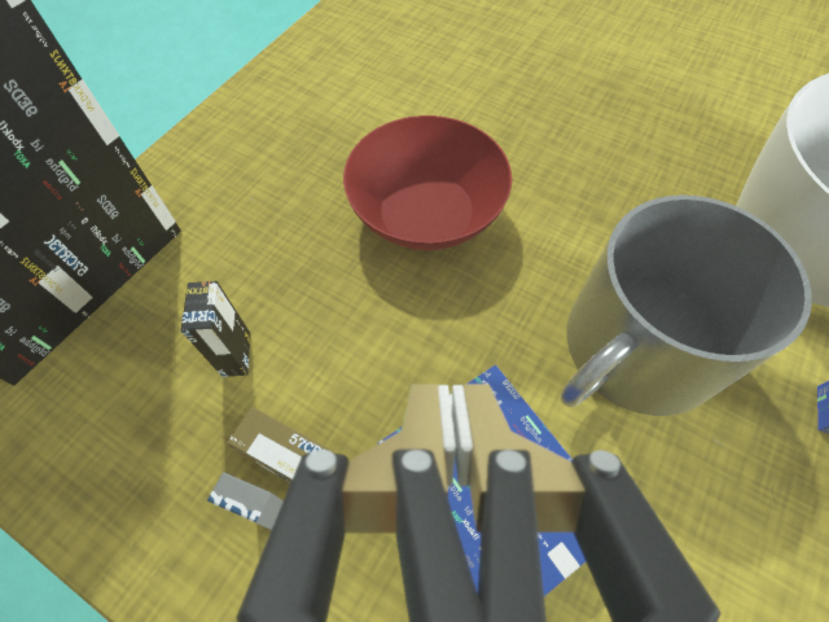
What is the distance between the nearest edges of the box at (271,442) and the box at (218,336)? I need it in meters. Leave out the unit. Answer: 0.030
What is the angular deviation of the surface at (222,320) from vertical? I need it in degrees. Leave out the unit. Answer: 0
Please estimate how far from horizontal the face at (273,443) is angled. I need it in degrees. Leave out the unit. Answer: 0
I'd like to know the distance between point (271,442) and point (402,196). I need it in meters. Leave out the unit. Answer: 0.195
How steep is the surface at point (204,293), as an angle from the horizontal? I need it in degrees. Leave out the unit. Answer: 0
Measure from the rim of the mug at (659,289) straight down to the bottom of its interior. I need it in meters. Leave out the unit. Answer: 0.075
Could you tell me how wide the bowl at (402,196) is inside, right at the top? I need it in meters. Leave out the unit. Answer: 0.107
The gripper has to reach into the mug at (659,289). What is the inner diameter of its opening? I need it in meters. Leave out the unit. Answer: 0.088
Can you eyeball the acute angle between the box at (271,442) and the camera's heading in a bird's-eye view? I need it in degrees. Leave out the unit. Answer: 62
